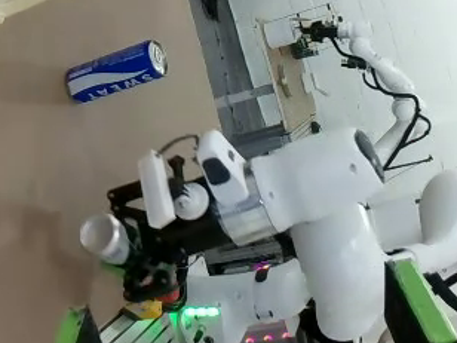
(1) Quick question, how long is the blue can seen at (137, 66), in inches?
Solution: Roughly 5.4 in at its longest.
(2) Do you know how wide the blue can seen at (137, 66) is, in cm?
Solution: About 5.1 cm.
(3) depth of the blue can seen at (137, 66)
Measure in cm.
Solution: It's 69.1 cm away.
